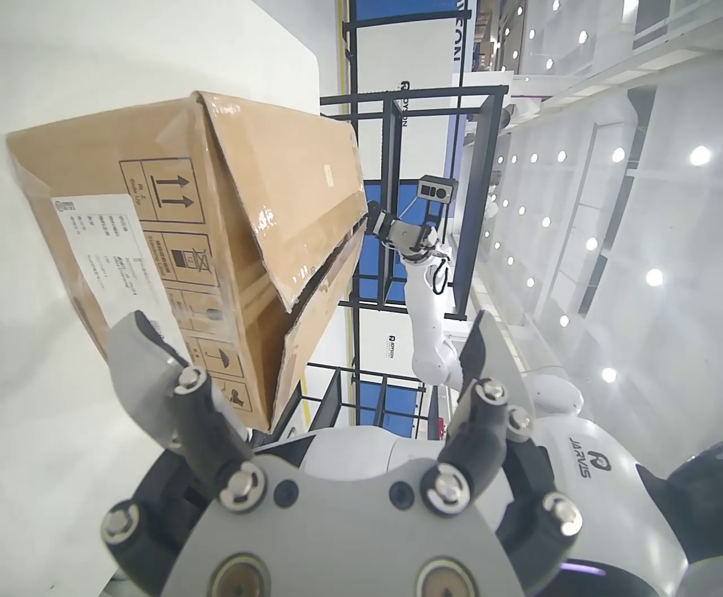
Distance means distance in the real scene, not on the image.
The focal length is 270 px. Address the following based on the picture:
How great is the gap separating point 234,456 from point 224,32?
1.522ft

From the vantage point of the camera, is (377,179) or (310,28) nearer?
(310,28)

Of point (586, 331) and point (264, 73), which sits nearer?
point (264, 73)

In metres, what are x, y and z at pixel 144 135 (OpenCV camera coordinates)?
(-0.096, -0.080, 0.122)

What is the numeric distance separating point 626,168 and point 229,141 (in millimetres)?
5355

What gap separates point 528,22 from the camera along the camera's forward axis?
378.2cm

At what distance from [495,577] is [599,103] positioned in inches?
237.51

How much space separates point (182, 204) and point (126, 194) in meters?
0.038

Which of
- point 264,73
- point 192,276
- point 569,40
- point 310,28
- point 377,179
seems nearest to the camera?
point 192,276

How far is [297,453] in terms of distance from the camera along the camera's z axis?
638 millimetres

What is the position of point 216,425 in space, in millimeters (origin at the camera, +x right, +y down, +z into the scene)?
(-33, 31, 67)

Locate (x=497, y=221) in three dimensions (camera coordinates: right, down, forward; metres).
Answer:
(3.465, -1.861, 6.052)

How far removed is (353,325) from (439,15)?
3280 millimetres

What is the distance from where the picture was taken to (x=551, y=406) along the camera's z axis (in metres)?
0.542

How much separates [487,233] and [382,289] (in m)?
6.102

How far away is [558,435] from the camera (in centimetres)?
42.9

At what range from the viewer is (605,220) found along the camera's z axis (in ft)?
12.181

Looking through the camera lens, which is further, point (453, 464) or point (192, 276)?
point (192, 276)

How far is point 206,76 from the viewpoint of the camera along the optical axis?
0.297 meters

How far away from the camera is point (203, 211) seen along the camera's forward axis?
132 mm

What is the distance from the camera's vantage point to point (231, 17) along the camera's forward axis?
1.043 feet

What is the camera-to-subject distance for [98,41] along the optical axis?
0.184 meters

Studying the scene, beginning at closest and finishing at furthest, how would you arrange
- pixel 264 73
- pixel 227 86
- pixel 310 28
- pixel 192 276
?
pixel 192 276 → pixel 227 86 → pixel 264 73 → pixel 310 28
